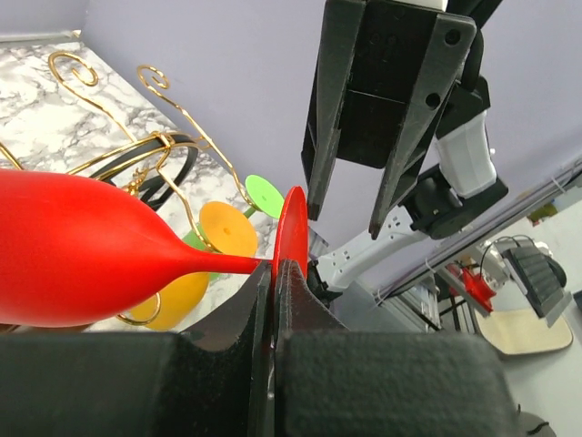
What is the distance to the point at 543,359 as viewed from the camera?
1.87 metres

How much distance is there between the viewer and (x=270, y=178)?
94.2 cm

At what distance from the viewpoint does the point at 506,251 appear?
0.78 meters

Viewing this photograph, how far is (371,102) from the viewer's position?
0.23 metres

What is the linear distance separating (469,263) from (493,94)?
34.25 inches

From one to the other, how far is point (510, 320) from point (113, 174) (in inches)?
93.51

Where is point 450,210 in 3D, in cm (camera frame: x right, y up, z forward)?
(22.4, 1.8, 50.9)

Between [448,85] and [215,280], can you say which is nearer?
[448,85]

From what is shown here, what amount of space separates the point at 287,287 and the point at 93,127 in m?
0.75

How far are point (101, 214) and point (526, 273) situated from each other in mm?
875

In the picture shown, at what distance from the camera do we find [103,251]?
6.16 inches

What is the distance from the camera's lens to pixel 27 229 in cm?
14.9

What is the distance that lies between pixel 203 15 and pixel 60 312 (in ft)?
2.68

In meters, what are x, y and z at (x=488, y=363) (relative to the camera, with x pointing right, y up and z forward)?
(0.017, -0.012, 0.031)

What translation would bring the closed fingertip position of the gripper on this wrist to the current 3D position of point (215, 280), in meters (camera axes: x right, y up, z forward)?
(-0.142, -0.091, 0.529)

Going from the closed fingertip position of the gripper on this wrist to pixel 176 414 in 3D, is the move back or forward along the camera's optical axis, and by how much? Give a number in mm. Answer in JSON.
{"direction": "back", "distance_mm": 116}

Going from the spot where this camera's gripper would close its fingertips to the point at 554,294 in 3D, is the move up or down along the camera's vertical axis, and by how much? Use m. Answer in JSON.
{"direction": "down", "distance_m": 0.148}

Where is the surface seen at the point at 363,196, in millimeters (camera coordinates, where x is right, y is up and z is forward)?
(174, 68, 902)

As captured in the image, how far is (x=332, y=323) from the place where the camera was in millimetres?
81

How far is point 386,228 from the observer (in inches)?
22.33

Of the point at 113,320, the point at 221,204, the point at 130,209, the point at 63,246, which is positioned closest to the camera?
the point at 63,246

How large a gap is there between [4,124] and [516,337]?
2396 mm

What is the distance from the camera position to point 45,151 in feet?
1.98

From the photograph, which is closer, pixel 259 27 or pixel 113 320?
pixel 113 320

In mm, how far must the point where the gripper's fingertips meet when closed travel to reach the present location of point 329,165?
76

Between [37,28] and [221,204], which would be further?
[37,28]

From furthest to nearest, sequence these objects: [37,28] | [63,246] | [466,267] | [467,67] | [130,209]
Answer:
1. [466,267]
2. [37,28]
3. [467,67]
4. [130,209]
5. [63,246]
